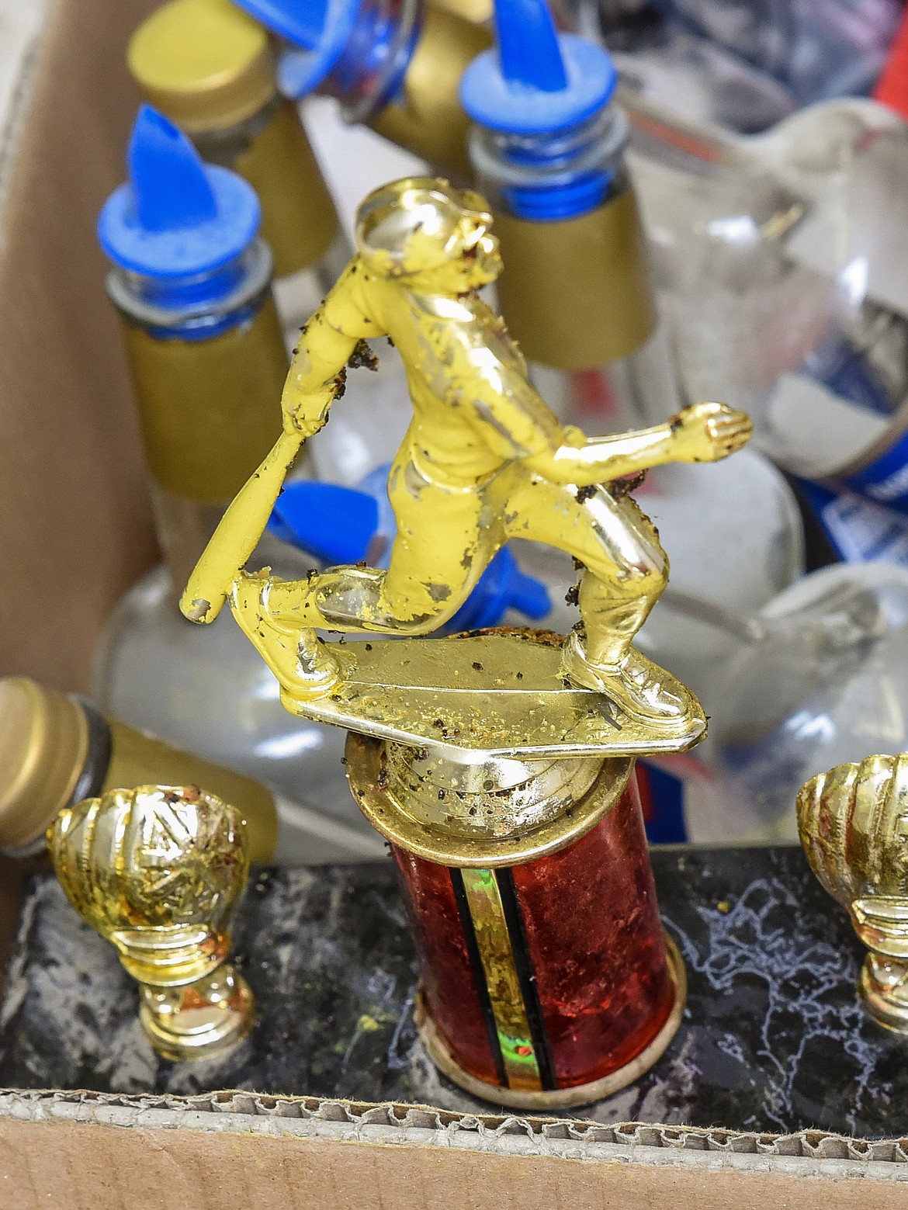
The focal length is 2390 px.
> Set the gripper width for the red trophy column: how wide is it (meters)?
0.044 m
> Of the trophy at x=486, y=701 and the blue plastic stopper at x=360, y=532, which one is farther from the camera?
The blue plastic stopper
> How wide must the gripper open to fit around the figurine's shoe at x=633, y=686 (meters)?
0.009 m
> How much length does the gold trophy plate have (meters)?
0.071 m
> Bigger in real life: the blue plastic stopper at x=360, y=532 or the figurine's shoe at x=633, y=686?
The blue plastic stopper
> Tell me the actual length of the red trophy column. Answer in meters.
0.067 m
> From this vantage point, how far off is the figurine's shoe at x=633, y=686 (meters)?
0.389 m
